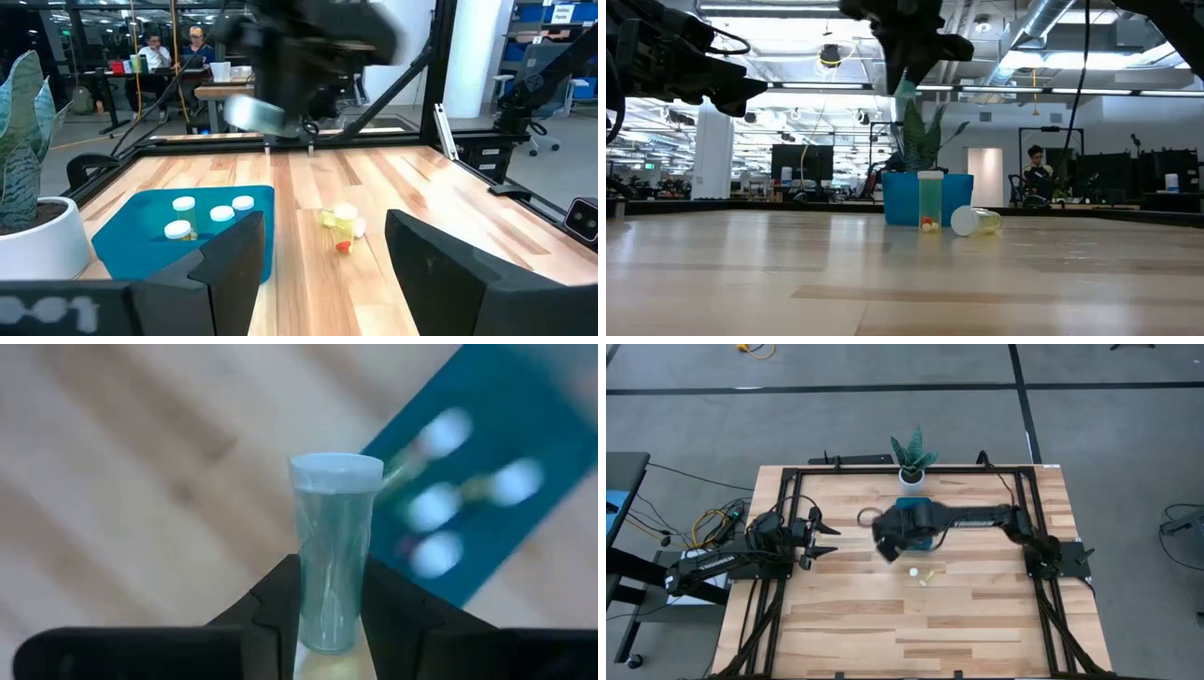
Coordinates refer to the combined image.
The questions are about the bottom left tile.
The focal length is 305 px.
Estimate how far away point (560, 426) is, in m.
0.234
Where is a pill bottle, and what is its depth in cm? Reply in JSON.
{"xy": [333, 558], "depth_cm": 9.5}
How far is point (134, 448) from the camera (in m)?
0.275
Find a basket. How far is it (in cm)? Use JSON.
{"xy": [486, 455], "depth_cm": 26.6}
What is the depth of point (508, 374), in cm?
22.6
